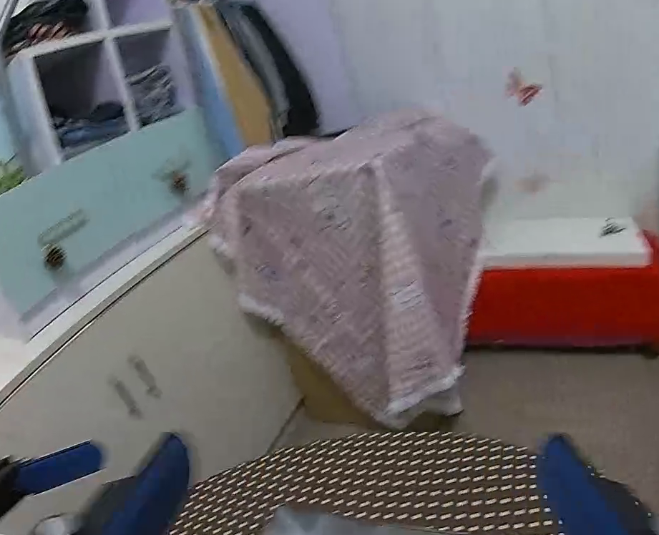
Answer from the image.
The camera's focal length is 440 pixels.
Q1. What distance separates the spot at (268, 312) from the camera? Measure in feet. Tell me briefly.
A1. Somewhere near 4.0 feet.

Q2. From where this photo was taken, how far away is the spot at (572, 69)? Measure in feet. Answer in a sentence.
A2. I'd say 4.0 feet.

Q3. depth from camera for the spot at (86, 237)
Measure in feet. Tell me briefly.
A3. Somewhere near 2.9 feet.

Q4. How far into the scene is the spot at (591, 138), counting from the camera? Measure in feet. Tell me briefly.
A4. Looks like 4.2 feet.

